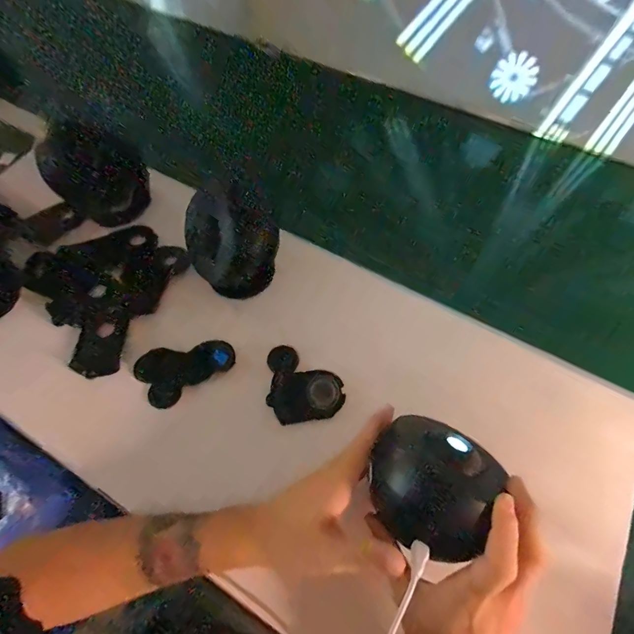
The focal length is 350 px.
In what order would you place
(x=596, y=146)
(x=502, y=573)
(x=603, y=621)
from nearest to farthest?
(x=502, y=573), (x=603, y=621), (x=596, y=146)

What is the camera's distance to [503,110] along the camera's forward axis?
637mm

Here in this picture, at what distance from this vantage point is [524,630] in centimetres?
35.9

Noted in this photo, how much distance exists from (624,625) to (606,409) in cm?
28.2

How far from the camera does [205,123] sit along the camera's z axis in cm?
36.5

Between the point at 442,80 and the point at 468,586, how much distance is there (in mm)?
757

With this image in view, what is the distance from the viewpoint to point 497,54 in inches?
23.13

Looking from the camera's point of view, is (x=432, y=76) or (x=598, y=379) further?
(x=432, y=76)

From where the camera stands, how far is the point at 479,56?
59.9 cm

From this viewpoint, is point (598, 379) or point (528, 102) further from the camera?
point (528, 102)

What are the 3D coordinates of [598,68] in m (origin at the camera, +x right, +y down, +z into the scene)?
(0.428, -0.377, 0.533)

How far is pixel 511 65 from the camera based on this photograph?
589mm

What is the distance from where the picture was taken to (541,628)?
0.353 metres

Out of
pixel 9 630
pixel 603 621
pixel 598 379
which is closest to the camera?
pixel 9 630

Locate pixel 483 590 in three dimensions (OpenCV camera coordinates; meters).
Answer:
(0.114, 0.188, 0.241)

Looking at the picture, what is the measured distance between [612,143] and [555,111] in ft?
0.353

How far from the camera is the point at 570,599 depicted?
1.149 ft

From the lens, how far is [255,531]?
11.80 inches

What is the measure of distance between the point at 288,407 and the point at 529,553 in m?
0.243

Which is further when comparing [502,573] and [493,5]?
[493,5]

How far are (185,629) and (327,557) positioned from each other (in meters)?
0.200

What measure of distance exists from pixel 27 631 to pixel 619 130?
0.966 meters

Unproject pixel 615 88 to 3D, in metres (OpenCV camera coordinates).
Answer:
(0.459, -0.351, 0.540)
